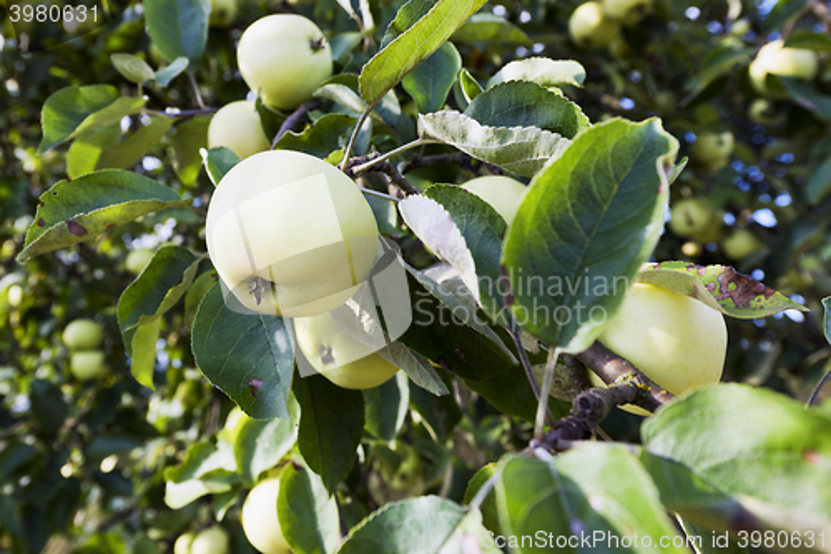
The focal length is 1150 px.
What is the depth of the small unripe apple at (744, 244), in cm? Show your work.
Endpoints: (726, 256), (753, 234)
Actual size: about 3.7 cm
Size in the image = sqrt((753 - 726)^2 + (256 - 234)^2) = 35 px
Depth = focal length * actual size / size in the image = 1150 * 3.7 / 35 = 121.6 cm
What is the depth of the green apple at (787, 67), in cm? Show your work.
Endpoints: (749, 74), (817, 55)
Actual size: about 6.1 cm
Size in the image = sqrt((817 - 749)^2 + (74 - 55)^2) = 71 px
Depth = focal length * actual size / size in the image = 1150 * 6.1 / 71 = 98.8 cm
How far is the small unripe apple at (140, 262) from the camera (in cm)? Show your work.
Endpoints: (151, 249), (133, 273)
Actual size: about 2.8 cm
Size in the image = sqrt((151 - 133)^2 + (273 - 249)^2) = 30 px
Depth = focal length * actual size / size in the image = 1150 * 2.8 / 30 = 107.3 cm
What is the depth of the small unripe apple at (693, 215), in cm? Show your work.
Endpoints: (670, 219), (717, 219)
Actual size: about 4.7 cm
Size in the image = 717 - 670 = 47 px
Depth = focal length * actual size / size in the image = 1150 * 4.7 / 47 = 115.0 cm
